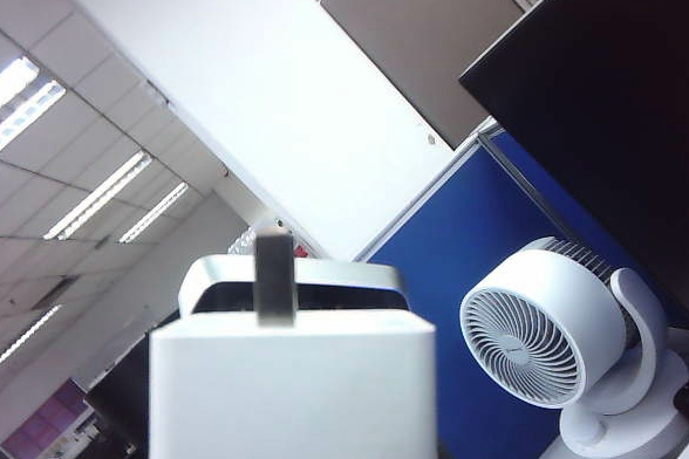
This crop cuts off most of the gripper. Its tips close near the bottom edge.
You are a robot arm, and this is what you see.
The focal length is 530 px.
**What distance is the grey prong near (274, 275) from the camera at, in millimetres? A rough figure will do.**
89

**Gripper needs to face the grey prong near (274, 275). What's the shift across and up/down, in millimetres? A rough figure will do.**
left by 5 / up by 31

